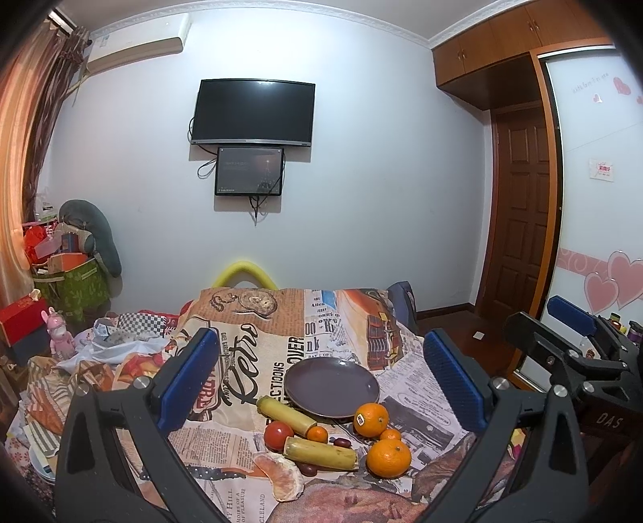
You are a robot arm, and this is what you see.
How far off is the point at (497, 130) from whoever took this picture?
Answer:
Roughly 1.66 metres.
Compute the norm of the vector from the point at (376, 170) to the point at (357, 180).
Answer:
Straight line: 0.17 metres.
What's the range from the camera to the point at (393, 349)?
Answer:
Roughly 0.61 metres from the viewpoint.
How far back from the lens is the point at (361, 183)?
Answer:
The camera is 1.59 metres from the point at (361, 183).
